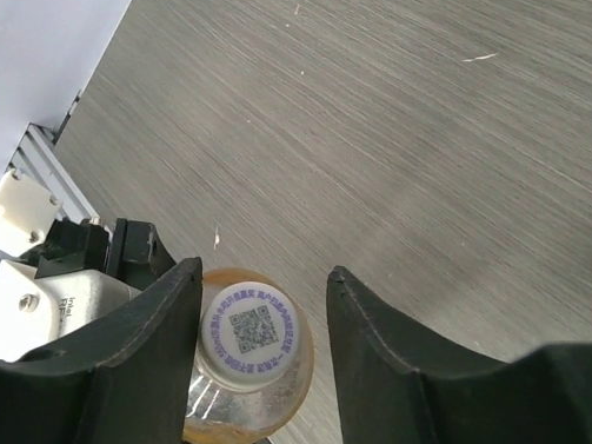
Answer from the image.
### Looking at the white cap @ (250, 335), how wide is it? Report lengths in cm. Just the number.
2.8

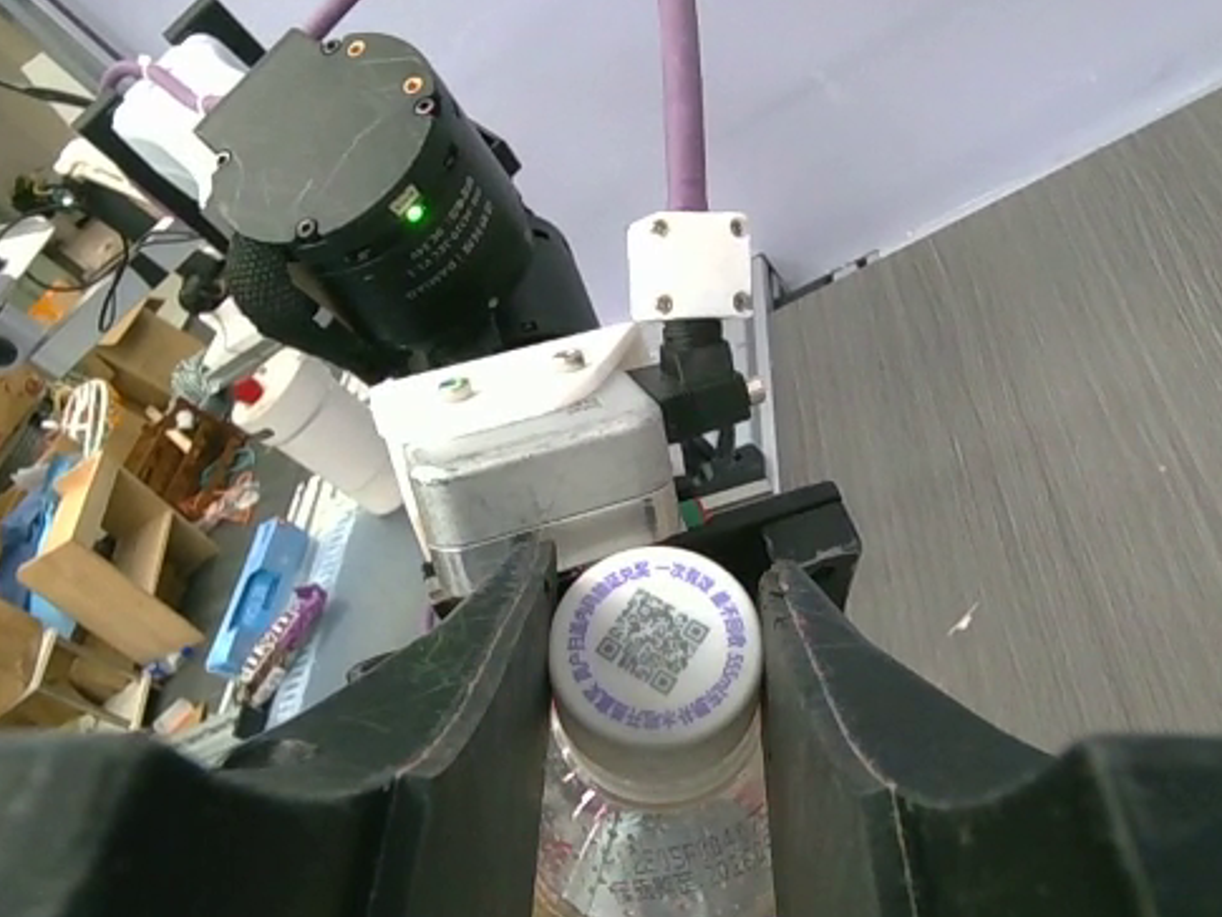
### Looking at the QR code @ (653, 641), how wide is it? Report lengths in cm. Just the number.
1.1

